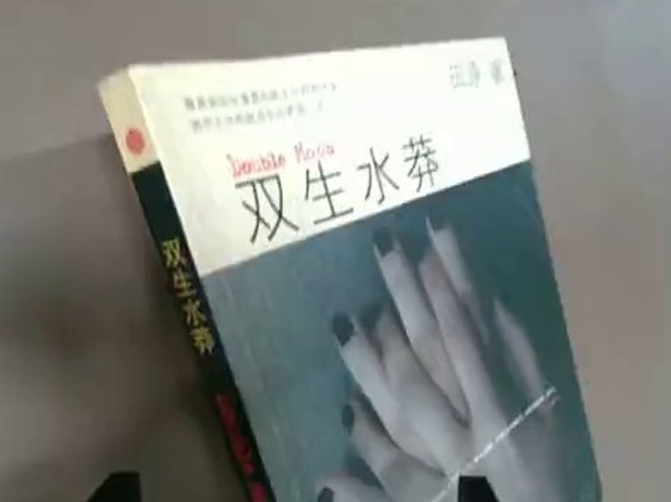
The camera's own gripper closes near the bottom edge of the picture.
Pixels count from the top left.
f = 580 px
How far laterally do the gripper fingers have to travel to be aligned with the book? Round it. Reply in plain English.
My estimate is 1 cm right.
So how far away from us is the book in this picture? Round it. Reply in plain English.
I'd say 17 cm.
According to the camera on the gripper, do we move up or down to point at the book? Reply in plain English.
Move the hand up.
